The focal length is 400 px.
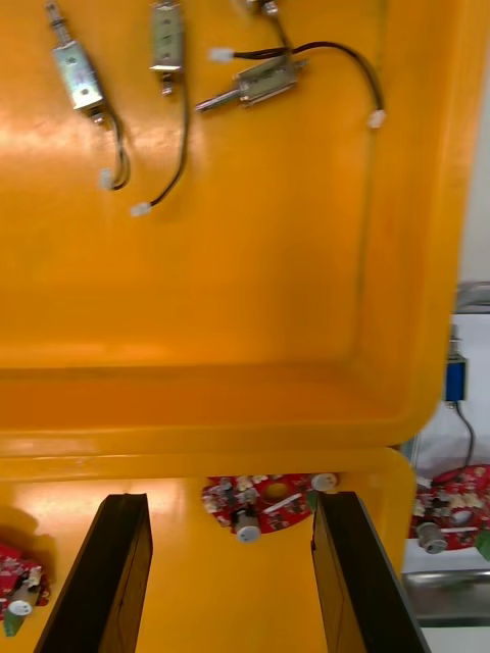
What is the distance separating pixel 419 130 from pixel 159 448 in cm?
19.5

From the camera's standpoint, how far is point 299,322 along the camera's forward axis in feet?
0.829

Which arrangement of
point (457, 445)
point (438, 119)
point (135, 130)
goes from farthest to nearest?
point (457, 445), point (135, 130), point (438, 119)

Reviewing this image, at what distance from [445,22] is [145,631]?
1.400 ft

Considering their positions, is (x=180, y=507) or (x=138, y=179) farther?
(x=180, y=507)

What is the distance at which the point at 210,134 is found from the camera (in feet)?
0.721

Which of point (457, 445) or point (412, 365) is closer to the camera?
point (412, 365)

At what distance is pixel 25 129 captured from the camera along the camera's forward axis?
8.39 inches

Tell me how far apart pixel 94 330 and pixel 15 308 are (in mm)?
48

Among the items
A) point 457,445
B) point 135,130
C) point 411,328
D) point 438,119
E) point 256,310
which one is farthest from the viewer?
point 457,445

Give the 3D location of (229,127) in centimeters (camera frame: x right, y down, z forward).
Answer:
(-0.3, -10.4, 22.0)

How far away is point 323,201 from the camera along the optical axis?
0.765ft

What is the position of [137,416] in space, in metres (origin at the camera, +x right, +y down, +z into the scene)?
(-0.049, 0.051, 0.202)

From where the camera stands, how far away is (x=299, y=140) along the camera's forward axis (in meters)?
0.223

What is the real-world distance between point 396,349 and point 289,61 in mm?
156

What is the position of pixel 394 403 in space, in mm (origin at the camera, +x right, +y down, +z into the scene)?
(82, 45, 207)

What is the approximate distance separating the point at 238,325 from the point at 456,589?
0.270 m

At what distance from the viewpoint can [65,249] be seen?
0.232m

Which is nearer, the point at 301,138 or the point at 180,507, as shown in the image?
the point at 301,138

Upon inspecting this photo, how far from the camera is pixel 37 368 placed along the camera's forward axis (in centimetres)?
24.9

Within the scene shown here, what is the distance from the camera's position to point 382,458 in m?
0.207

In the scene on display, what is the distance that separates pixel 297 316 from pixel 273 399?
59 millimetres

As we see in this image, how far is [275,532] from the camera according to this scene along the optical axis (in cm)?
29.4
